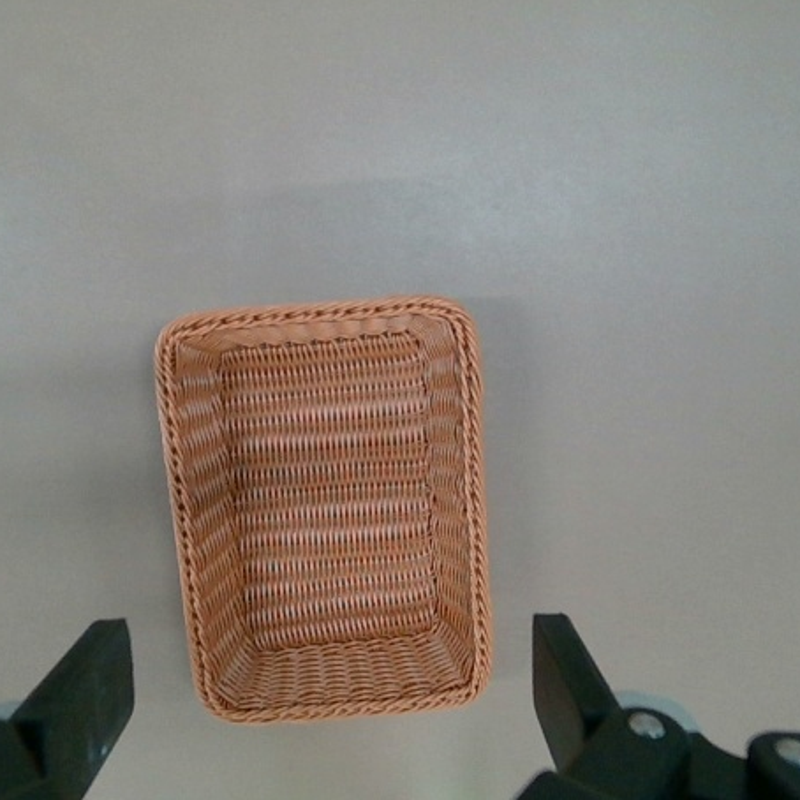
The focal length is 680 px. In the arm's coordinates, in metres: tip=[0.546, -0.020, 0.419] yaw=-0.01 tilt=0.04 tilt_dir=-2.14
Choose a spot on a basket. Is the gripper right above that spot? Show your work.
Basket: at (325, 448)
Spot straight below the gripper: (369, 379)
Offset right in the picture ≈ -0.038 m
Offset up in the picture ≈ -0.058 m
Picture right, in the arm's axes = (cos(yaw), sin(yaw)) = (cos(-0.01), sin(-0.01)) = (1.000, -0.010)
Picture up, in the arm's axes = (-sin(yaw), cos(yaw)) = (0.010, 1.000)
Move = offset right × picture right + offset up × picture up = -0.038 × (1.000, -0.010) + (-0.058) × (0.010, 1.000) = (-0.039, -0.058) m
Target = tip + move = (0.546, -0.020) + (-0.039, -0.058) = (0.507, -0.078) m
Length of the move = √((-0.039)² + (-0.058)²) = 0.070 m
Lined up (within 0.02 m)? 0.070 ≥ 0.02, so no
